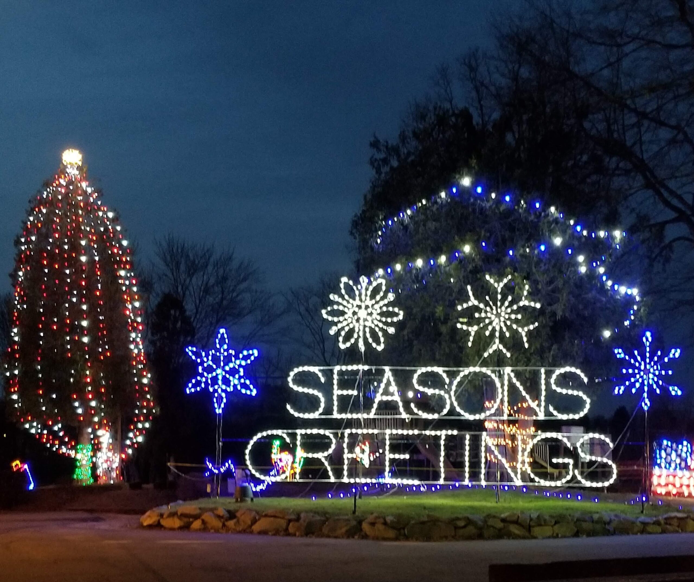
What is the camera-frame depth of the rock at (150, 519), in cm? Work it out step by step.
Edges: (140, 518), (160, 518)
Actual span parallel to the image plane ≈ 33.6 cm
Apparent span = 160 - 140 = 20 px
Focal length ≈ 980 px
Distance from the camera = focal length × actual span / apparent span = 980 × 33.6 / 20 = 1646.4 cm
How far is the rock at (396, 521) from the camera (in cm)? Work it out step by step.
Edges: (385, 516), (408, 524)
Actual span parallel to the image plane ≈ 35.5 cm
Apparent span = √((408 - 385)² + (524 - 516)²) = 24 px
Distance from the camera = focal length × actual span / apparent span = 980 × 35.5 / 24 = 1449.6 cm
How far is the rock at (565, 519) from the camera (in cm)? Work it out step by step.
Edges: (555, 519), (574, 518)
Actual span parallel to the image plane ≈ 29.4 cm
Apparent span = √((574 - 555)² + (519 - 518)²) = 19 px
Distance from the camera = focal length × actual span / apparent span = 980 × 29.4 / 19 = 1516.4 cm
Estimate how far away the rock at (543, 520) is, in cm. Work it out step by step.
Edges: (530, 520), (554, 519)
Actual span parallel to the image plane ≈ 36.8 cm
Apparent span = √((554 - 530)² + (520 - 519)²) = 24 px
Distance from the camera = focal length × actual span / apparent span = 980 × 36.8 / 24 = 1502.7 cm
